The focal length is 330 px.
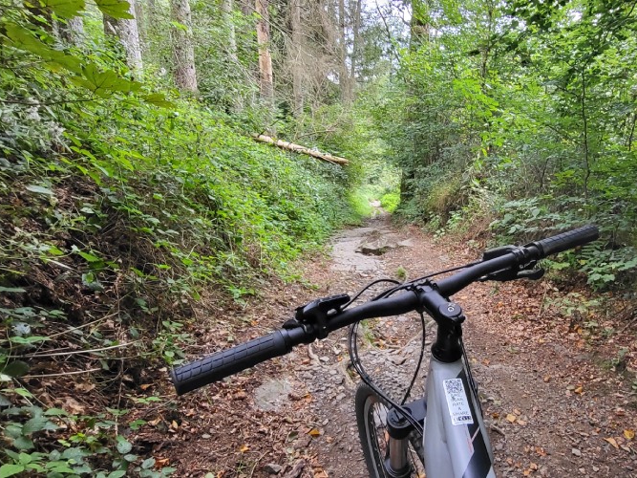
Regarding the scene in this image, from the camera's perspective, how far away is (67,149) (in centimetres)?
315

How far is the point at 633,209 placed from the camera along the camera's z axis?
13.1 feet

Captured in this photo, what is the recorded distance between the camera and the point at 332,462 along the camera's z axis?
8.14 ft

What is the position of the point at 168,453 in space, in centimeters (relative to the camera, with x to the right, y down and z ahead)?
(-103, 147, 228)

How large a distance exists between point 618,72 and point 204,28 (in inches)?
331

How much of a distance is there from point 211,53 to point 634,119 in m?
8.72

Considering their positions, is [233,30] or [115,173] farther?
[233,30]

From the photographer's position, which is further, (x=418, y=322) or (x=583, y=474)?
(x=418, y=322)

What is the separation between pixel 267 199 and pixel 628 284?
6426 mm

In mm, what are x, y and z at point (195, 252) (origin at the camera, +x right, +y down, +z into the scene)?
(-1492, 168, 4012)

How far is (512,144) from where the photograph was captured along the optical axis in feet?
20.0

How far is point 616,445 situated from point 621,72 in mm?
4386

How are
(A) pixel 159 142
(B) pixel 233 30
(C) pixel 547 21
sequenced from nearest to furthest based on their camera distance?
(C) pixel 547 21 → (A) pixel 159 142 → (B) pixel 233 30

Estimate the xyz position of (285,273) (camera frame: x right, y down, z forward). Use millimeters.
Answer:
(-541, 562, 5371)

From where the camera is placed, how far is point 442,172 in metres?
11.0

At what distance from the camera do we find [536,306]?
15.1 feet

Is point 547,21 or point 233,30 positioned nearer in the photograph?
point 547,21

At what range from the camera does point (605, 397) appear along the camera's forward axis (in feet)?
10.0

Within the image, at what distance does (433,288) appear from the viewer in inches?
50.7

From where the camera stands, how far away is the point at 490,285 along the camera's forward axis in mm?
5472

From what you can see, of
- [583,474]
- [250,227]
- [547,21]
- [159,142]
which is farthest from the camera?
[250,227]

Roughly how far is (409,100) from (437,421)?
1176 cm

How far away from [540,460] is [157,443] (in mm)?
2790
